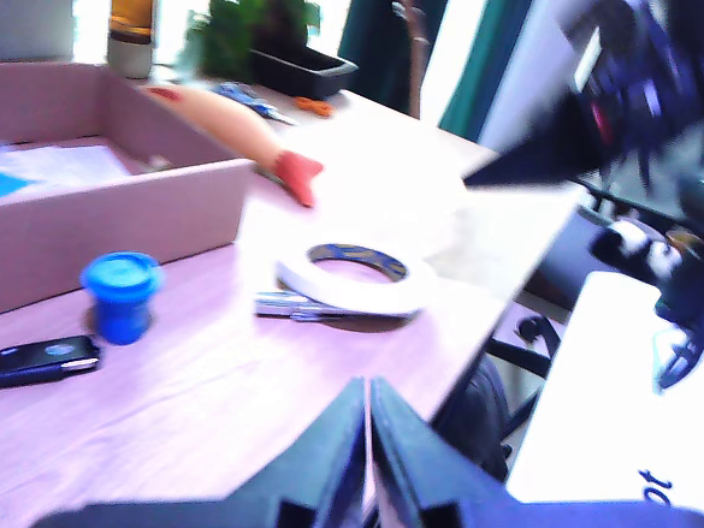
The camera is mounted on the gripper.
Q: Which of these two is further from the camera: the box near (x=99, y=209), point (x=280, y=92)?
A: point (x=280, y=92)
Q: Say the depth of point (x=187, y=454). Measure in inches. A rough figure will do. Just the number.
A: 10
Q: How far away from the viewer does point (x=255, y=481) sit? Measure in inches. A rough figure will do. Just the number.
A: 3
